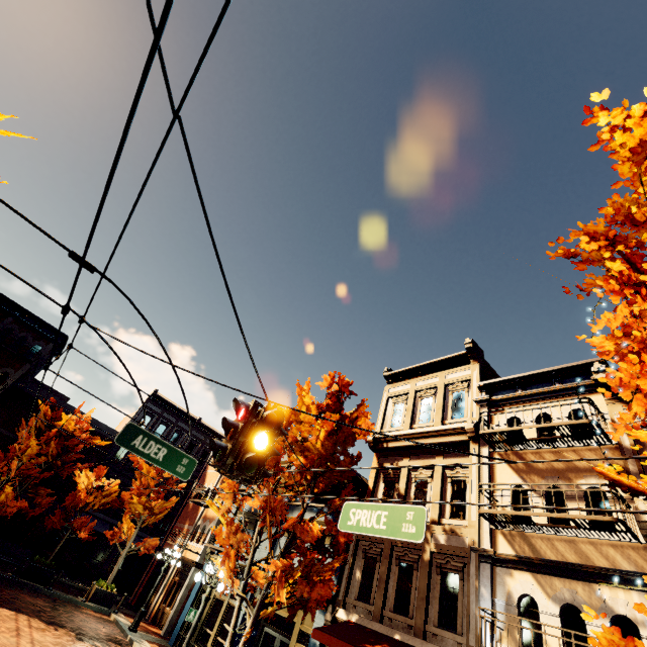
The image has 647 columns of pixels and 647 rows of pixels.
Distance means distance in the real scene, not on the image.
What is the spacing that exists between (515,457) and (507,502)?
1.51 m

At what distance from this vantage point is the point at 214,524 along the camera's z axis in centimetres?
2122

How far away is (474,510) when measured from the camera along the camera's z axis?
1061cm

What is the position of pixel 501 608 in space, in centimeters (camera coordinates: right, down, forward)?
(481, 768, 873)

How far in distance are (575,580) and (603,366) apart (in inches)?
232

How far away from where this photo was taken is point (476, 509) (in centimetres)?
1057

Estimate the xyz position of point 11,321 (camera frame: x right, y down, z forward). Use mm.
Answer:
(-22339, -109, 23172)

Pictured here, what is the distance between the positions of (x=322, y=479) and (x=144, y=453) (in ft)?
29.3

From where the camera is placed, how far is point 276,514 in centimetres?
1101

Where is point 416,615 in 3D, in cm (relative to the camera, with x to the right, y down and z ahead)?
(281, 887, 984)

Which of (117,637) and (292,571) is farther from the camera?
(117,637)

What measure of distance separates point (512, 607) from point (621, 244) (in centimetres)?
941

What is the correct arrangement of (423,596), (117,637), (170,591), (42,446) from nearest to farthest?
(423,596) < (117,637) < (42,446) < (170,591)

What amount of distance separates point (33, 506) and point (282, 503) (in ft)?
75.1

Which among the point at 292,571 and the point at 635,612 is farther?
the point at 292,571

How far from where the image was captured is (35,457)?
1750 centimetres

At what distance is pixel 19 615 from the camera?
12211mm

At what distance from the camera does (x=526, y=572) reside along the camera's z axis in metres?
8.86

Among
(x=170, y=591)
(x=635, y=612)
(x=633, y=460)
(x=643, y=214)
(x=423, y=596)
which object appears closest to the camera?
(x=643, y=214)

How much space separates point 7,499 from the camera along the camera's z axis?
16.5m

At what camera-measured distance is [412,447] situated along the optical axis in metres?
14.1

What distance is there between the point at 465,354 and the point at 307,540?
1017cm

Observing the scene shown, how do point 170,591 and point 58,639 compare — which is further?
point 170,591
